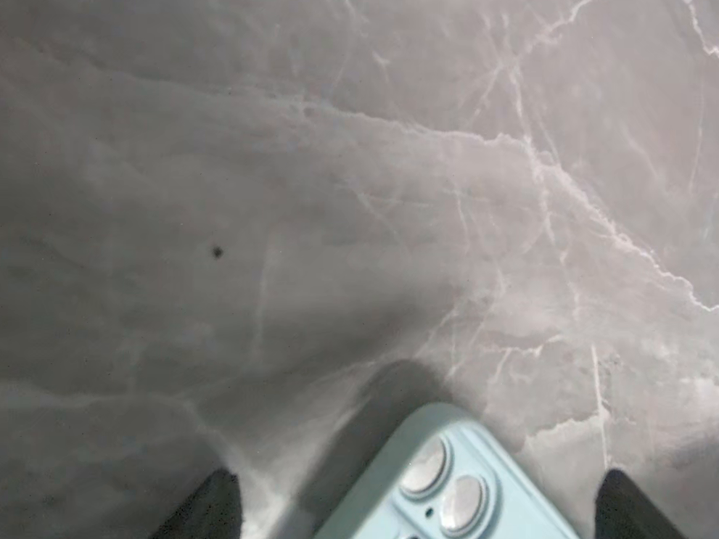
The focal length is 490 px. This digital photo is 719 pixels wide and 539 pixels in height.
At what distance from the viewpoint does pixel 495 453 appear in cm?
13.5

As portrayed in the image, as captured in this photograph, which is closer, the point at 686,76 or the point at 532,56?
the point at 532,56

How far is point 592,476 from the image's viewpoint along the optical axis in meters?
0.153

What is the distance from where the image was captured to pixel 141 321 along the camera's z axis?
3.79 inches

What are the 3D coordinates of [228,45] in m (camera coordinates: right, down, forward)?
(-0.025, -0.042, 0.097)

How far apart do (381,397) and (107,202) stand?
0.069 m

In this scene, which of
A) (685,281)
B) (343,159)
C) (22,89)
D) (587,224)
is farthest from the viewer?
(685,281)

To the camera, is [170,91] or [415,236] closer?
[170,91]

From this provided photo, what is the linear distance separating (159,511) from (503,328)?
0.087 meters

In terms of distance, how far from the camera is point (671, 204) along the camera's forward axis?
0.160 m

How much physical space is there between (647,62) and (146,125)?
0.153m

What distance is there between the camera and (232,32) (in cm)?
9.7

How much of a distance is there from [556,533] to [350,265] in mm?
105

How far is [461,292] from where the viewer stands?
12.5cm

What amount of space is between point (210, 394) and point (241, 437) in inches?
0.43

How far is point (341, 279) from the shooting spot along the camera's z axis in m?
0.111

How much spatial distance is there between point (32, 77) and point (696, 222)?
19.9 centimetres

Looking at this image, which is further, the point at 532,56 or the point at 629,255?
the point at 629,255

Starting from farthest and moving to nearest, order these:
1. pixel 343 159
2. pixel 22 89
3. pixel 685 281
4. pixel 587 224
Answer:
pixel 685 281
pixel 587 224
pixel 343 159
pixel 22 89

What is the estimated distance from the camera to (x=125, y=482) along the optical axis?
0.098 meters

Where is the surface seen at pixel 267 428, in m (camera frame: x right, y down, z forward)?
(-0.018, 0.030, 0.108)

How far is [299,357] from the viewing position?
0.109 m

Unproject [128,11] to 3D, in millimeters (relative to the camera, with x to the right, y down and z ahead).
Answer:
(-41, -44, 90)
